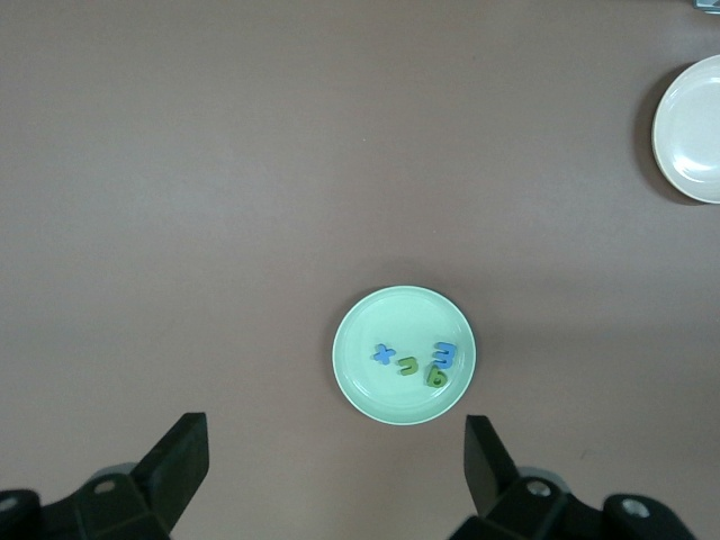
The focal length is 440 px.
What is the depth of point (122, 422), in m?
0.64
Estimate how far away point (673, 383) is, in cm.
64.8
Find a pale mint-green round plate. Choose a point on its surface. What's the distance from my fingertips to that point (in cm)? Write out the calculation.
Where the fingertips would meet: pixel (336, 439), depth ≈ 16.4 cm
Pale mint-green round plate: pixel (408, 320), depth ≈ 62.5 cm
Ahead = object depth - fingertip depth = 62.5 - 16.4 = 46.1 cm
Right of the fingertips ≈ 7.5 cm
Down from the fingertips ≈ 0.3 cm
Distance = sqrt(ahead^2 + right^2 + down^2) = sqrt(46.1^2 + 7.5^2 + 0.3^2) = 46.7 cm
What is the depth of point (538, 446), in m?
0.65
